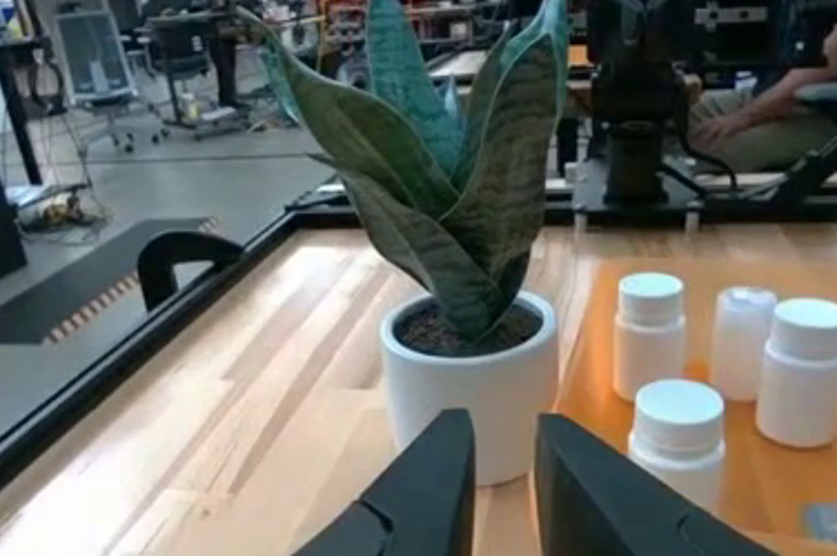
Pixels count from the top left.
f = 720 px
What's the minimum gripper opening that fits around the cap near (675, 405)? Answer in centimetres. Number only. 3.4
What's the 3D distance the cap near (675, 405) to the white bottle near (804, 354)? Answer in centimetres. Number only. 10.1
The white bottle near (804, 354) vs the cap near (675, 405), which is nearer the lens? cap
